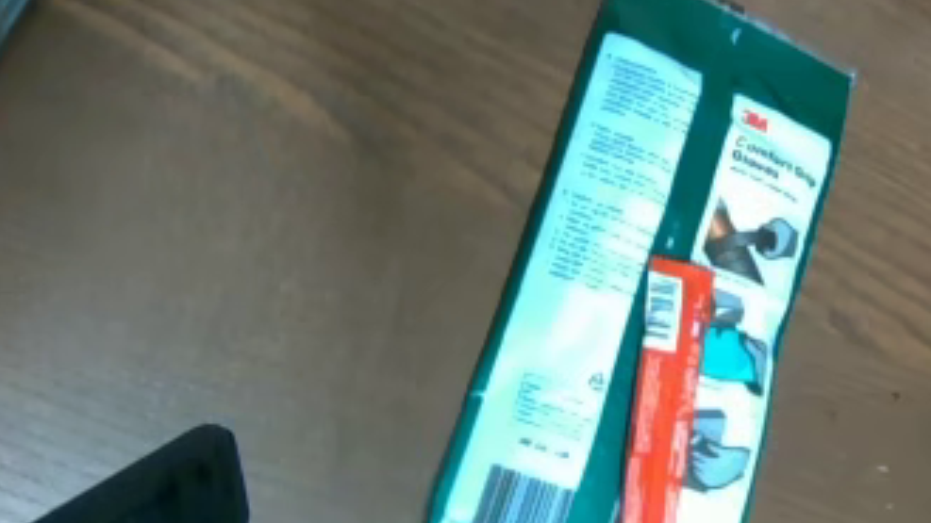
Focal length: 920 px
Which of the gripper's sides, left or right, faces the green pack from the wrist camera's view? Right.
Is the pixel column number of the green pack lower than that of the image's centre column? No.
